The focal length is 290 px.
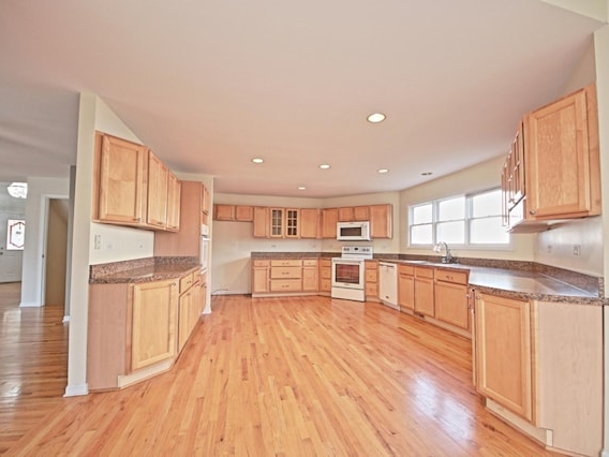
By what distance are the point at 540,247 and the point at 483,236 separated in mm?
1098

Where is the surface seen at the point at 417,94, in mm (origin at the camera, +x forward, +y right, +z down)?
(2243, 874, -1031)

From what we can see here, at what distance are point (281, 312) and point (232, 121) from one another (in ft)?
10.7

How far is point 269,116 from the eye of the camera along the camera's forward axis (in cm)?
264

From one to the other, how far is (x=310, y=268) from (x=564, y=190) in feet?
16.9

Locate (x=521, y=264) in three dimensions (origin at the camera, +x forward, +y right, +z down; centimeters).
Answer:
(348, 261, 43)

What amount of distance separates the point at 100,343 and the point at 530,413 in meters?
3.01

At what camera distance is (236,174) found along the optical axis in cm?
479

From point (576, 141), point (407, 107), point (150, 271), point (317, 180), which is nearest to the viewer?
point (576, 141)

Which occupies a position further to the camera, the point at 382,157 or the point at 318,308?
the point at 318,308

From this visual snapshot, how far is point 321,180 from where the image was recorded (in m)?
5.26

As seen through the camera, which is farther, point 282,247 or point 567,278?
point 282,247

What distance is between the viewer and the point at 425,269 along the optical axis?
4431 millimetres

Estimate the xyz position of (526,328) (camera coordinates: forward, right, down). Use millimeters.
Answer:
(1737, 1334, 601)

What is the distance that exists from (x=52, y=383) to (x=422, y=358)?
11.0ft

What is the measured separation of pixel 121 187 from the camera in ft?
8.25

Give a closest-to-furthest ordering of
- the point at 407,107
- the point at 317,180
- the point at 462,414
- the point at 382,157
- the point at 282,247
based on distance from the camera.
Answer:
the point at 462,414 < the point at 407,107 < the point at 382,157 < the point at 317,180 < the point at 282,247

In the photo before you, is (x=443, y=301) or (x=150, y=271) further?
(x=443, y=301)

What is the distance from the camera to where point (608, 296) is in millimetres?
1555

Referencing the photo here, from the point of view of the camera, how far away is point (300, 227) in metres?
6.84

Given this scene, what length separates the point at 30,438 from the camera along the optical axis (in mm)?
1749

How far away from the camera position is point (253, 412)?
1998 millimetres

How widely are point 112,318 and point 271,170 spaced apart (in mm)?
2909
